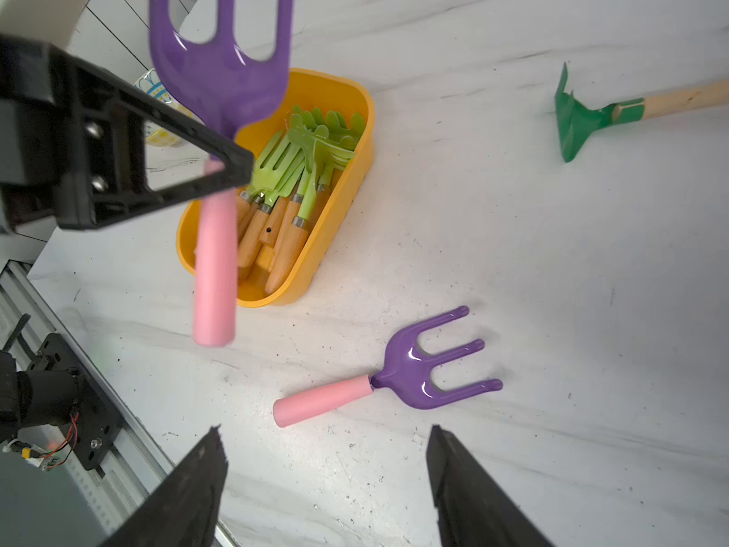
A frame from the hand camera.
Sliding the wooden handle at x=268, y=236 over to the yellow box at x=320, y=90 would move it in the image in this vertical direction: up.
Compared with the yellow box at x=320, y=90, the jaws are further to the right in the image.
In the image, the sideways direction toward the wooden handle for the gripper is left.
